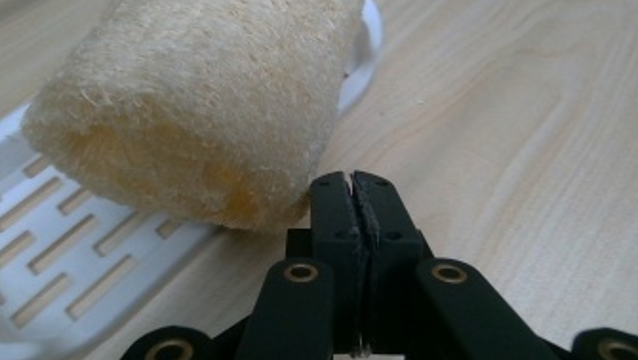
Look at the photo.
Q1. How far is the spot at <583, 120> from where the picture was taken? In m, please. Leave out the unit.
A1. 0.155

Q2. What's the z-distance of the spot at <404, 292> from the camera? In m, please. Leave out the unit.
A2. 0.076

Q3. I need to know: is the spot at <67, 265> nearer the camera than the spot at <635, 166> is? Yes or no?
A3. Yes.

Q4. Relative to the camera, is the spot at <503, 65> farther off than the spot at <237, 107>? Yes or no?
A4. Yes.

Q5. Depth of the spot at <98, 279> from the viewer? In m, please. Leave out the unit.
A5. 0.117

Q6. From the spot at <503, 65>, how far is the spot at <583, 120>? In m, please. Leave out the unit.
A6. 0.036

